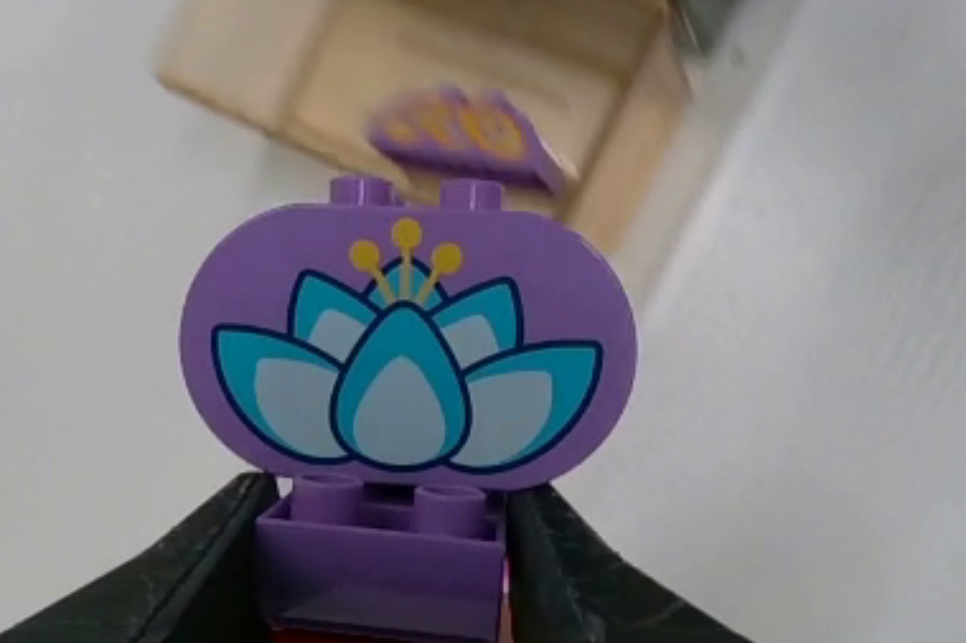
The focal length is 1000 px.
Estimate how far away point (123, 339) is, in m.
0.418
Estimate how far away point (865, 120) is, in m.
0.303
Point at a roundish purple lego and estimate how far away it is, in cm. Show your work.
Location: (364, 341)
Opposite edges: (181, 341), (636, 349)
Size in the image = √((636 - 181)² + (349 - 341)²) = 455 px
True size ≈ 6.4 cm
Depth = focal length · true size / size in the image = 1000 · 6.4 / 455 = 14.1 cm
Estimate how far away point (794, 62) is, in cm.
31.3
